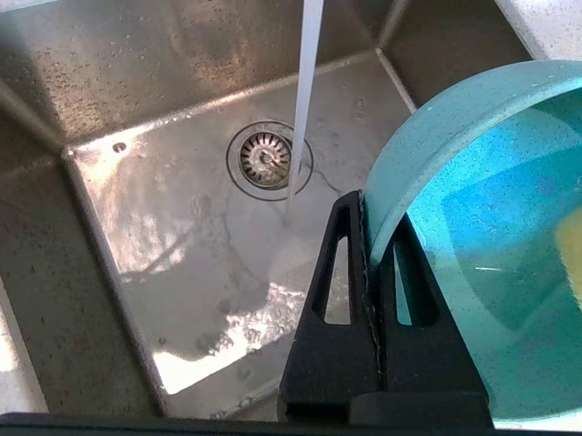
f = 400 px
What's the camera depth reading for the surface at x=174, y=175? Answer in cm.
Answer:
50.8 cm from the camera.
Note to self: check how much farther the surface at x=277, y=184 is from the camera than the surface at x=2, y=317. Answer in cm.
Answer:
The surface at x=277, y=184 is farther by 27.1 cm.
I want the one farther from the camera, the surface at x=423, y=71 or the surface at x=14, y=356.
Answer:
The surface at x=423, y=71, by depth.
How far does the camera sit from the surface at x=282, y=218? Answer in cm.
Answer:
52.2 cm.
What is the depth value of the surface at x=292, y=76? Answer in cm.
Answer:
Roughly 54.4 cm from the viewpoint.
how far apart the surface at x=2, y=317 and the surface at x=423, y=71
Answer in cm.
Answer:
It comes to 52.1 cm.
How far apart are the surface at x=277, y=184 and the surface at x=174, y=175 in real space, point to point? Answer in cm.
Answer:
Just about 12.9 cm.
